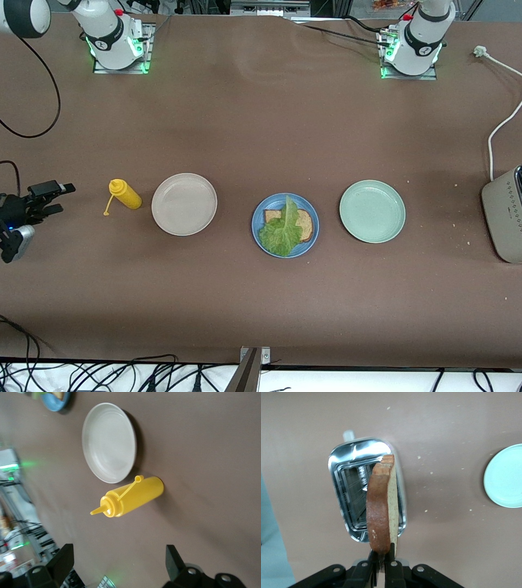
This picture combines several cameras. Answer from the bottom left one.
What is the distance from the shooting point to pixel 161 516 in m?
0.382

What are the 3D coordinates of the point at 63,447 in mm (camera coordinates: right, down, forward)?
(-277, -176, 641)

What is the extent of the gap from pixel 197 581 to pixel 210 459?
23.4 centimetres

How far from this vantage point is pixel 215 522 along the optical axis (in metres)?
0.295

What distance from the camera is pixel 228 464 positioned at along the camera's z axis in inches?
10.23

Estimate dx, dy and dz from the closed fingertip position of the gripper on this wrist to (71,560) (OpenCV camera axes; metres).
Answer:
(-0.045, 0.005, -0.019)

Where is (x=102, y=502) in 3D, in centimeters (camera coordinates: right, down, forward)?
(-4.7, 1.9, 26.2)

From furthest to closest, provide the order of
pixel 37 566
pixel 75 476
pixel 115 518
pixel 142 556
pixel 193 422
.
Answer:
pixel 75 476
pixel 115 518
pixel 142 556
pixel 193 422
pixel 37 566

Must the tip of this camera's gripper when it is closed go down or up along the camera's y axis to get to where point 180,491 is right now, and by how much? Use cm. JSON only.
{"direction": "up", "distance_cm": 5.8}

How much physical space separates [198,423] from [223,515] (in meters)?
0.170

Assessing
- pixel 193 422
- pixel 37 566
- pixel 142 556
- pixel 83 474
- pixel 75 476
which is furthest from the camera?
pixel 75 476

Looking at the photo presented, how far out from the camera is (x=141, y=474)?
393 millimetres

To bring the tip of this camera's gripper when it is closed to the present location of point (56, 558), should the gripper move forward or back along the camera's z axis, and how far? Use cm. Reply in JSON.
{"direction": "back", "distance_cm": 4.2}

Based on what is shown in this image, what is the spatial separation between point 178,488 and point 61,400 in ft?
1.607

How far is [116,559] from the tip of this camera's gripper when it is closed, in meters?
0.447

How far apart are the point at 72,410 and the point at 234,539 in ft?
1.945

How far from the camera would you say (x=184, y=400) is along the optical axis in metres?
0.283

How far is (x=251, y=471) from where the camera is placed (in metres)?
0.241

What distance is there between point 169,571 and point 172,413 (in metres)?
0.281

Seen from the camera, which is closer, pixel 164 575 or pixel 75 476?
pixel 164 575

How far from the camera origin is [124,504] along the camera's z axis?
0.256 meters

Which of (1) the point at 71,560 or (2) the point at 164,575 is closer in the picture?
(1) the point at 71,560

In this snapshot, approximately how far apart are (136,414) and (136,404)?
0.066ft

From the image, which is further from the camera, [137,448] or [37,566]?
[137,448]

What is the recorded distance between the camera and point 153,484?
323 millimetres

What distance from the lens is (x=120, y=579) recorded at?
1.918 ft

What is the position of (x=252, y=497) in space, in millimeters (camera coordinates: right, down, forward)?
(191, 11, 248)
